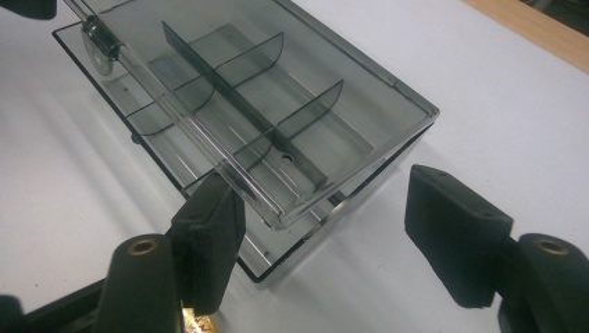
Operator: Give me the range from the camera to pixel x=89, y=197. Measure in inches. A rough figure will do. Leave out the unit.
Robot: 7
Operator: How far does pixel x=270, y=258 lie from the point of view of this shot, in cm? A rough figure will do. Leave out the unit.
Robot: 16
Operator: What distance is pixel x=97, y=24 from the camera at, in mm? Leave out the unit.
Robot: 163
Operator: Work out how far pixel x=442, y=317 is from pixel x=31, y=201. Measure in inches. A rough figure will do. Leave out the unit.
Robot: 9
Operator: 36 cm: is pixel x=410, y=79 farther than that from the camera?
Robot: no
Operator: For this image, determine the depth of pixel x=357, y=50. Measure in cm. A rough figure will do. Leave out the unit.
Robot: 18
